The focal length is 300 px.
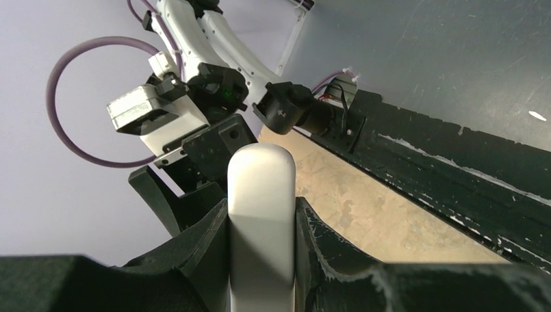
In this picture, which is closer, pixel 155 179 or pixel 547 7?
pixel 155 179

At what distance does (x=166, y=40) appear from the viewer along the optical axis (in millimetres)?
464

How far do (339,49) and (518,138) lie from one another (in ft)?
1.266

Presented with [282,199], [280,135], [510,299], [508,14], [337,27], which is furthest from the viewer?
[280,135]

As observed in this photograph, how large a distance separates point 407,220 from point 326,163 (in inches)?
7.87

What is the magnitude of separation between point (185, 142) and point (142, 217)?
0.626 meters

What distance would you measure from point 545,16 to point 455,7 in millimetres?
118

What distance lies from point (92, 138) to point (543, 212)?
789 millimetres

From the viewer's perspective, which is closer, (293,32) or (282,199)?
(282,199)

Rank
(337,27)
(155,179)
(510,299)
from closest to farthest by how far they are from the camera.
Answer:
(510,299) → (155,179) → (337,27)

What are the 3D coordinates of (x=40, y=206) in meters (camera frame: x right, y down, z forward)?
(-0.537, 0.115, 0.673)

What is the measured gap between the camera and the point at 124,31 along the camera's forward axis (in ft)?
2.042

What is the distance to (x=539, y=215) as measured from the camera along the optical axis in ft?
0.937

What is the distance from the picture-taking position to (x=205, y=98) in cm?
36.8

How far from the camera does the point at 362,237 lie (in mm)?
456

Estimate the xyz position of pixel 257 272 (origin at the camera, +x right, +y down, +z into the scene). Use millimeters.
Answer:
(-8, 48, 121)

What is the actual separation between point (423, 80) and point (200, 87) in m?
0.319

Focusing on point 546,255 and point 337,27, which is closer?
point 546,255

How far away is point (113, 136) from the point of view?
0.687 meters

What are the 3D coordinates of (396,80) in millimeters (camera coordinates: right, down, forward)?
(196, -122, 470)

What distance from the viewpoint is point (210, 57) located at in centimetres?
42.9

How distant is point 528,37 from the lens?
329mm

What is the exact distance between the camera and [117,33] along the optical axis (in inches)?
24.33
